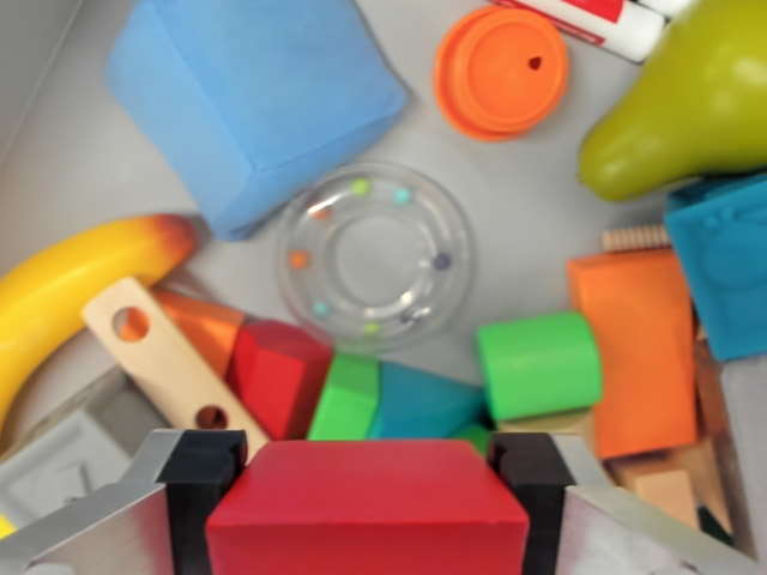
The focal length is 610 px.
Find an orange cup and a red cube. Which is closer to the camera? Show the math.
Orange cup: at (501, 68), depth ~ 21.9 cm
Red cube: at (318, 508), depth ~ 9.6 cm
Compare the depths: 9.6 < 21.9
Closer: red cube
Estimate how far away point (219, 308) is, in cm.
26.7
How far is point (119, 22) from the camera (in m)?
0.234
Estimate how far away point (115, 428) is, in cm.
21.5
